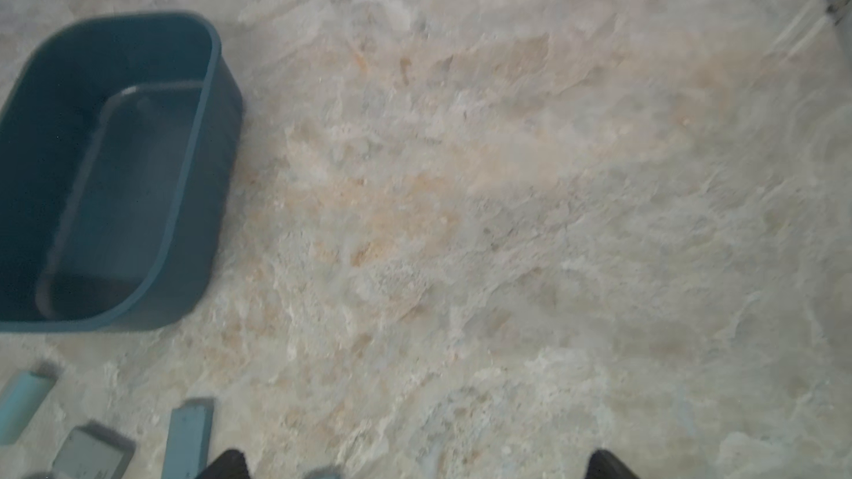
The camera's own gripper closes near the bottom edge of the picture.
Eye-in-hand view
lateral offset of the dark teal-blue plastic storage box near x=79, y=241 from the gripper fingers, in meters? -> Left by 0.283 meters.
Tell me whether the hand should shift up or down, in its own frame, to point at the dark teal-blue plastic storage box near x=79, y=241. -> Down.
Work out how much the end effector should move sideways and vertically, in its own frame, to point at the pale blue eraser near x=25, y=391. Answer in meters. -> Left by 0.277 meters and down by 0.117 meters.
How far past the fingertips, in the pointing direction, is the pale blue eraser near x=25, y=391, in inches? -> 5.4 inches.
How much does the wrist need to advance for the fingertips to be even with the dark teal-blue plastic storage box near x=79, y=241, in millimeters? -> 227 millimeters.
